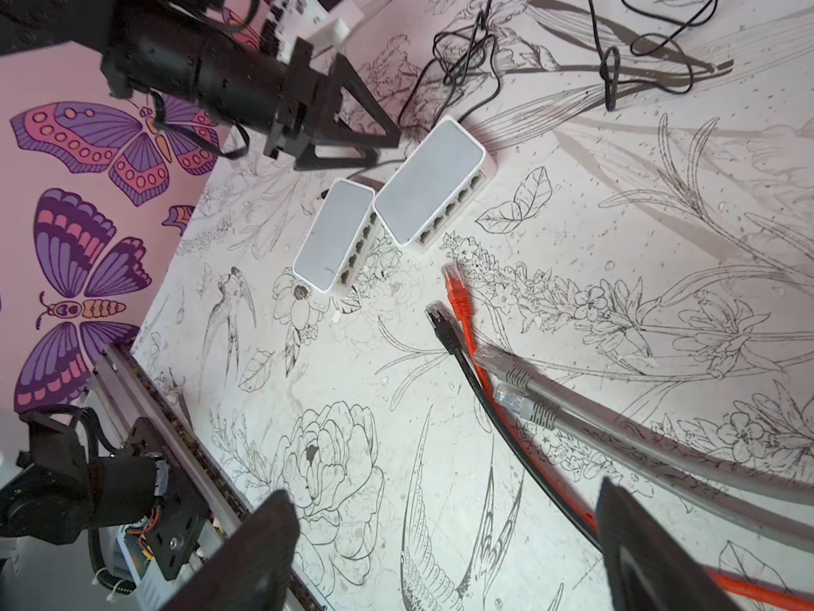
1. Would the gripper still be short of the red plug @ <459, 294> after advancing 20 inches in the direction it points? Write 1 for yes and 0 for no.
0
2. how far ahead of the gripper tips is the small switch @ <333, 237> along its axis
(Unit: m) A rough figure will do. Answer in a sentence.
Ignoring sideways offset, the small switch @ <333, 237> is ahead of the fingertips along the gripper's axis by 0.30 metres.
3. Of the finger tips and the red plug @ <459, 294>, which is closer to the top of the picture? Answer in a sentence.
The red plug @ <459, 294> is closer to the top edge than the finger tips.
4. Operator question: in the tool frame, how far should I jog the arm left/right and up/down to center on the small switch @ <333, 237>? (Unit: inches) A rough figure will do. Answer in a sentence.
The in-plane displacement from the gripper axis to the small switch @ <333, 237> amounts to 4 inches left and 2 inches down.
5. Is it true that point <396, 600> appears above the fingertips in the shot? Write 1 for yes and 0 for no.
0.
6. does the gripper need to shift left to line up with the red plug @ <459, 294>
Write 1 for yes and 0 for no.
0
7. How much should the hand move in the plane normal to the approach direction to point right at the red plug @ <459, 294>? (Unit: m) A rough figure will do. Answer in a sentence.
The in-plane displacement from the gripper axis to the red plug @ <459, 294> amounts to 0.01 metres right and 0.06 metres down.
